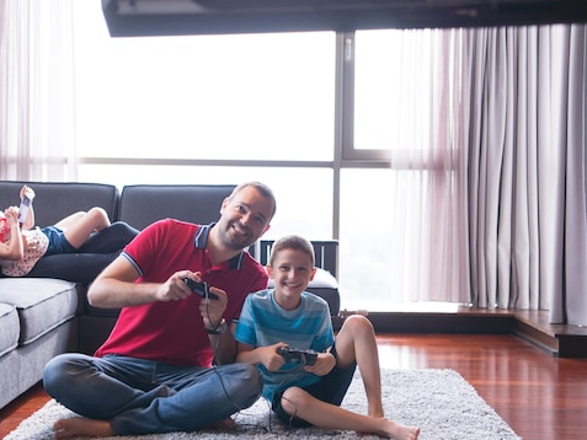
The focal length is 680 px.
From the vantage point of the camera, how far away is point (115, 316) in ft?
8.94

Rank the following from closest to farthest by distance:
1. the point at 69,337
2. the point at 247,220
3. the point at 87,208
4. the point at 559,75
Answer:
1. the point at 247,220
2. the point at 69,337
3. the point at 87,208
4. the point at 559,75

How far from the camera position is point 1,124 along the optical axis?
3964 millimetres

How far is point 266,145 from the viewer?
167 inches

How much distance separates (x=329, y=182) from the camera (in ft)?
13.8

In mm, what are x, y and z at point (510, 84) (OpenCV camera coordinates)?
(1232, -774, 3888)

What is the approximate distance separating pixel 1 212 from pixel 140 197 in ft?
2.09

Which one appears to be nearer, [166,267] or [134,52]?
[166,267]

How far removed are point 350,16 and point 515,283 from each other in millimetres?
3013

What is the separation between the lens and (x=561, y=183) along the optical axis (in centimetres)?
356

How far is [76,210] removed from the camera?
3203 millimetres

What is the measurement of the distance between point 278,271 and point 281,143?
96.0 inches

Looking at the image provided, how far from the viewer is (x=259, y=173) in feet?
13.8

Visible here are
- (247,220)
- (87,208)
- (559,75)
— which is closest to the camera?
(247,220)

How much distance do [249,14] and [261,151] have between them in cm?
300

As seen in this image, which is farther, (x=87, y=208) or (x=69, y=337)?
(x=87, y=208)

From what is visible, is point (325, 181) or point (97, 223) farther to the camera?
point (325, 181)

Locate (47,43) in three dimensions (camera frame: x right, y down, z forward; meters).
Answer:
(-1.47, -1.05, 4.02)

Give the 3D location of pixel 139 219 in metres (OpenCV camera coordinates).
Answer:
(-0.73, 0.00, 3.20)

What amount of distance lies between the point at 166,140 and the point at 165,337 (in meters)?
2.47

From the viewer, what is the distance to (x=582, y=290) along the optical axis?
3.50 metres

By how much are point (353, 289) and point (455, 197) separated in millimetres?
845

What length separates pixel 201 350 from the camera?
200cm
